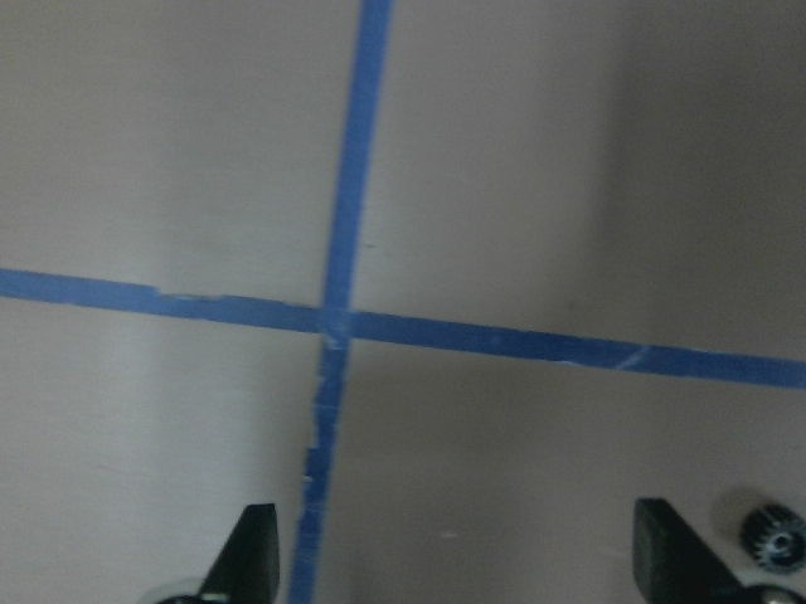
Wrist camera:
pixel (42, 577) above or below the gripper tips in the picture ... Below.
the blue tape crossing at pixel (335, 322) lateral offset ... Left by 3.8cm.
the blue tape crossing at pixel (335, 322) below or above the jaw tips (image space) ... Above.
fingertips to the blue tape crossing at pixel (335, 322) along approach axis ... 5.5cm.
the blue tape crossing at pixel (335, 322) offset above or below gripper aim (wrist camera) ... Up by 4.5cm.
